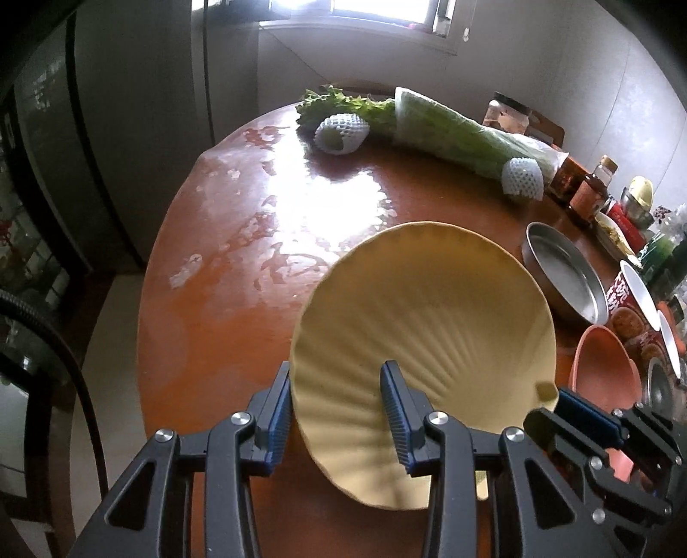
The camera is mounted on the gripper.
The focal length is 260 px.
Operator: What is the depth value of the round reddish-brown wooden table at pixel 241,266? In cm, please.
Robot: 17.2
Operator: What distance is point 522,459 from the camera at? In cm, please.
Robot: 5.2
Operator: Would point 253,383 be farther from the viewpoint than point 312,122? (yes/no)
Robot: no
